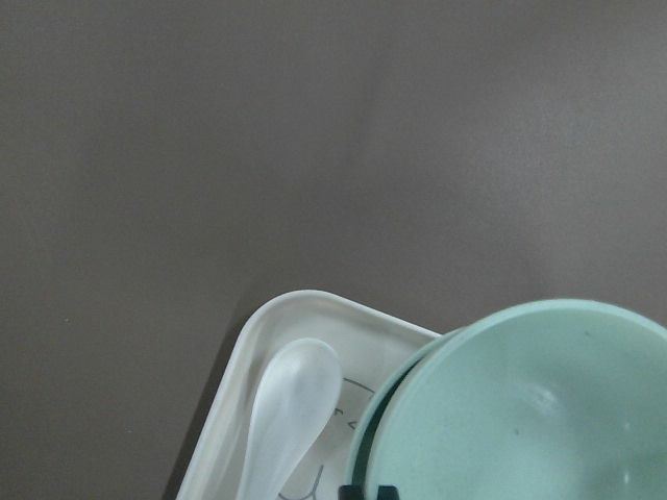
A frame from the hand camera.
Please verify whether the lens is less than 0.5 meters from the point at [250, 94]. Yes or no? yes
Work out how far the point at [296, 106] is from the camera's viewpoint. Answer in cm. It's 24.6 centimeters away.
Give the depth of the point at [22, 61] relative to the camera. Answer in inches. 9.2 inches, roughly.
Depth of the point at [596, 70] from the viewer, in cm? I'd estimate 26.5 centimeters.
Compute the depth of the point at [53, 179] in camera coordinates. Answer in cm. Depth: 23.1 centimeters.
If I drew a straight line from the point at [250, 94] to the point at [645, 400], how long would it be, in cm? It's about 21.8 centimeters.
